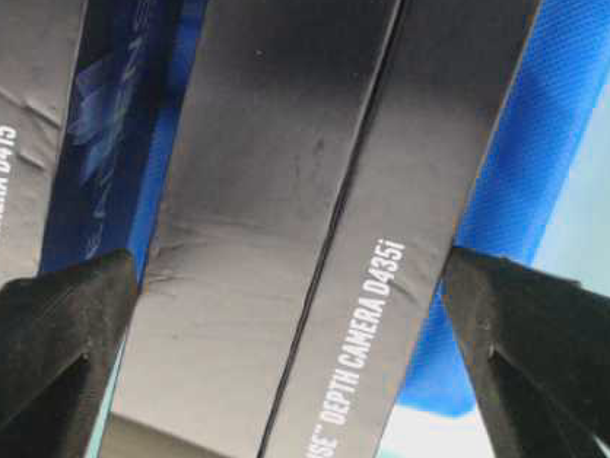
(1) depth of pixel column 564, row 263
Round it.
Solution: 9 inches
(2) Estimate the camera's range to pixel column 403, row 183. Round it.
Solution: 6 inches
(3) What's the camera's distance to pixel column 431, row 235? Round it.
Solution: 6 inches
